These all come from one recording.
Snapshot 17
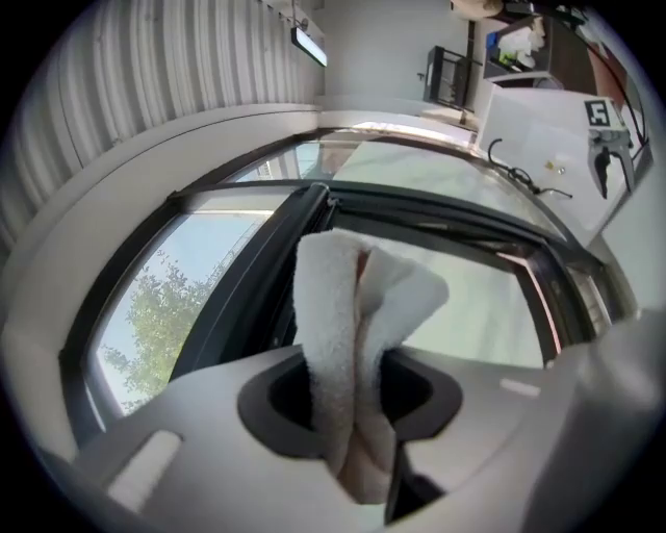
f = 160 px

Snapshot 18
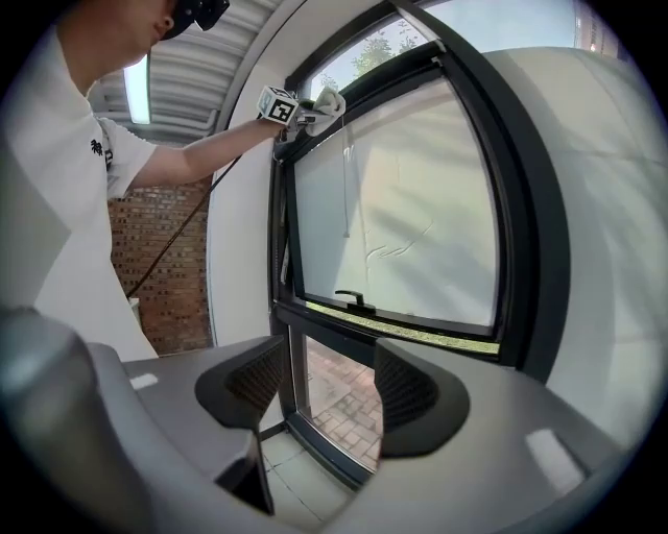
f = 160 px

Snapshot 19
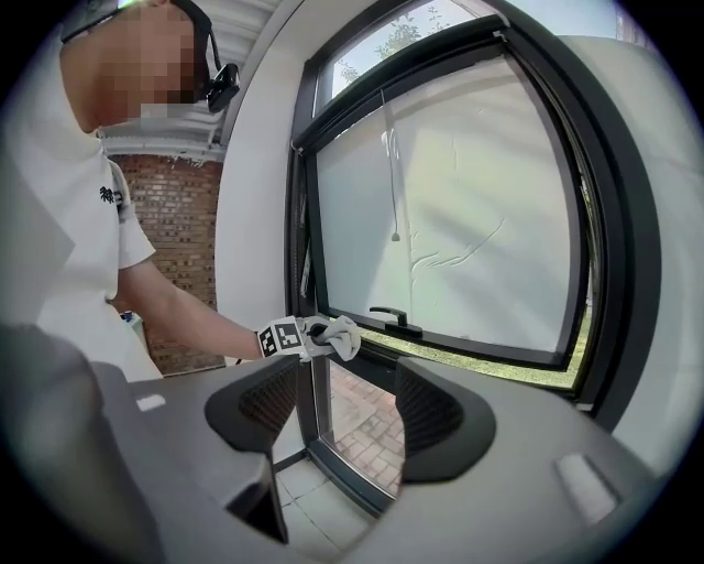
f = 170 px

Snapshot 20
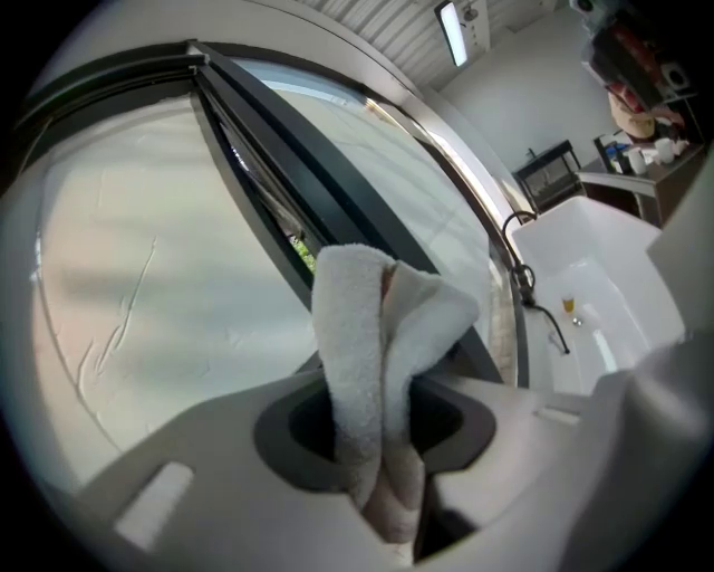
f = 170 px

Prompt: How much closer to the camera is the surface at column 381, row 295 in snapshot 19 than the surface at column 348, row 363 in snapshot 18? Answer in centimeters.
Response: 104 centimeters

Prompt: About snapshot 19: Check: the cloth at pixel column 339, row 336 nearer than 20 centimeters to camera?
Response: no

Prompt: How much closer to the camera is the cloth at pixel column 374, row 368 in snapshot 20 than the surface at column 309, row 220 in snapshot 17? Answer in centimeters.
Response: 21 centimeters

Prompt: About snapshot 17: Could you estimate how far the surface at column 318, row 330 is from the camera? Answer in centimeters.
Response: approx. 8 centimeters

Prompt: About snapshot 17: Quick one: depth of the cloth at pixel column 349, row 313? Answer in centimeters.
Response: approx. 8 centimeters

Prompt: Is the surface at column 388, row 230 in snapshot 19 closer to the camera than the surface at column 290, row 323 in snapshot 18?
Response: yes

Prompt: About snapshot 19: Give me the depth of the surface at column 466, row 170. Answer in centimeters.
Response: approx. 28 centimeters

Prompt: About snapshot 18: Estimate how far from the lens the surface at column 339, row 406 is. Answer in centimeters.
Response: approx. 100 centimeters

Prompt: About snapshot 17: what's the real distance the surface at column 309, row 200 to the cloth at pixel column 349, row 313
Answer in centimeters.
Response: approx. 29 centimeters

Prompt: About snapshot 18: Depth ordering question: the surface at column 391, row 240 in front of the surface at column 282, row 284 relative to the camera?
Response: yes

